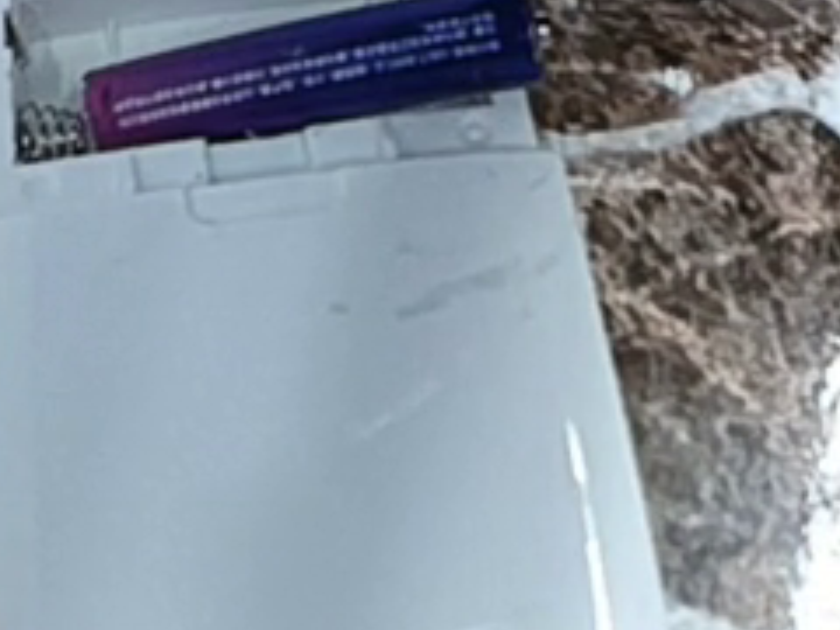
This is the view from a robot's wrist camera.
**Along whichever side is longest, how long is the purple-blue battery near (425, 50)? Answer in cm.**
I'd say 4.1 centimeters.

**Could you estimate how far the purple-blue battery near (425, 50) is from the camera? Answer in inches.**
The purple-blue battery near (425, 50) sits about 4.0 inches away.

